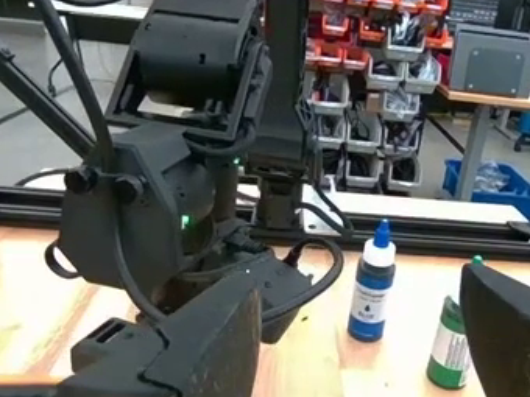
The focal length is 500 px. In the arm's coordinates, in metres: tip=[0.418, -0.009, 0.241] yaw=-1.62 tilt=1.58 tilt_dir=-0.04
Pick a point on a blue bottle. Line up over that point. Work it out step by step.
Blue bottle: pixel (376, 285)
Where the gripper would land: below the picture
Gap right in the picture ≈ 0.056 m
Gap up in the picture ≈ 0.290 m
Picture right, in the arm's axes = (cos(yaw), sin(yaw)) = (cos(-1.62), sin(-1.62)) = (-0.049, -0.999)
Picture up, in the arm's axes = (-sin(yaw), cos(yaw)) = (0.999, -0.049)
Move = gap right · picture right + gap up · picture up = 0.056 · (-0.049, -0.999) + 0.290 · (0.999, -0.049) = (0.287, -0.070) m
Target = tip + move = (0.418, -0.009) + (0.287, -0.070) = (0.705, -0.079) m
Length of the move = √(0.287² + (-0.070)²) = 0.295 m
Lined up before moving (within 0.02 m)? 0.295 ≥ 0.02, so no
